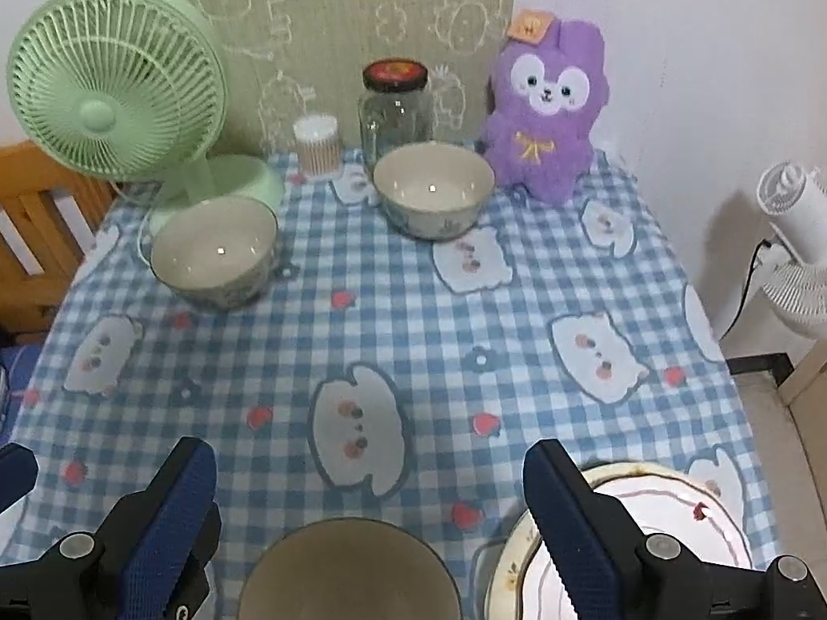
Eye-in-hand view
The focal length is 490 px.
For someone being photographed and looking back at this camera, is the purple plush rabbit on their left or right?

left

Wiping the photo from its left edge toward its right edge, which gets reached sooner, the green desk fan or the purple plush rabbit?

the green desk fan

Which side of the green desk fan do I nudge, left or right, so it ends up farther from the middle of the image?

right

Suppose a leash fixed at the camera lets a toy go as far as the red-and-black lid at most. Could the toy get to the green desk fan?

yes

